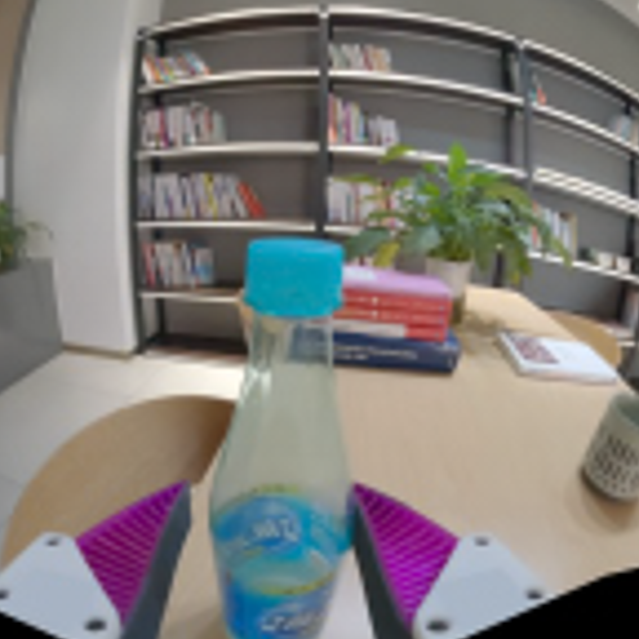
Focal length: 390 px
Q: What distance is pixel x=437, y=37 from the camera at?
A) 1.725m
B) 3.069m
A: A)
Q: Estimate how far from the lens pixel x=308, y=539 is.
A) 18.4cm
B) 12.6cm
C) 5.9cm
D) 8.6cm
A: B)
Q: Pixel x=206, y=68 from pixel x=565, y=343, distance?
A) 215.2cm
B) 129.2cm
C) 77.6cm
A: A)
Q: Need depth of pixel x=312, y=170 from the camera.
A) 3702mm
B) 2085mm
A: B)
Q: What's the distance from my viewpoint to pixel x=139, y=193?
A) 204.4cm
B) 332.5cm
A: A)
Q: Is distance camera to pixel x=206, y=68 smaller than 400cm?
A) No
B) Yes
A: B)
